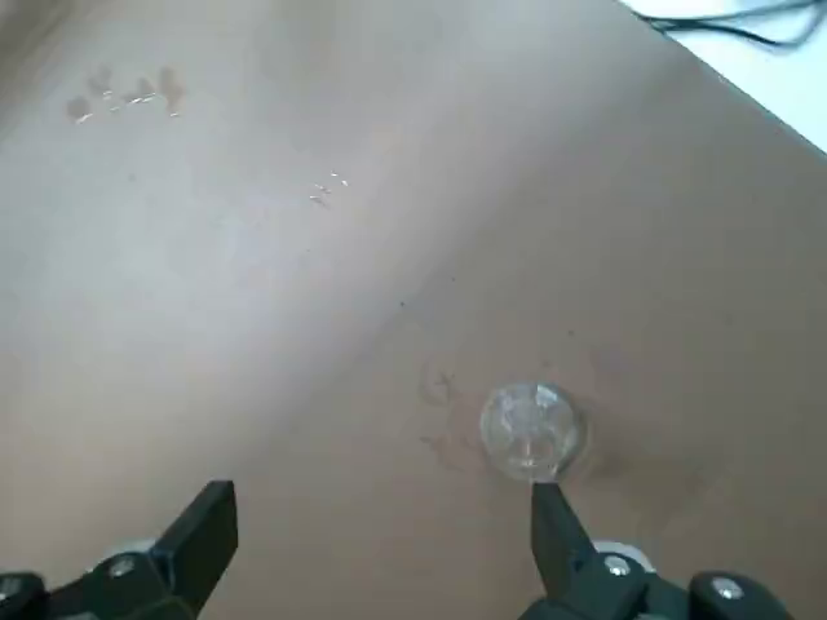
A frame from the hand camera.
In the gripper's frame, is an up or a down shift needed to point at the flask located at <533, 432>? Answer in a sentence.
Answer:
For pointing at the flask located at <533, 432>, the required vertical shift in the tool frame is down.
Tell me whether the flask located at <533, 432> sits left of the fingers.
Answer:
no
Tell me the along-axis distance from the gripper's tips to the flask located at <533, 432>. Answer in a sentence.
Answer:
The remaining forward travel before the fingers are even with the flask located at <533, 432> is 30.0 centimeters.
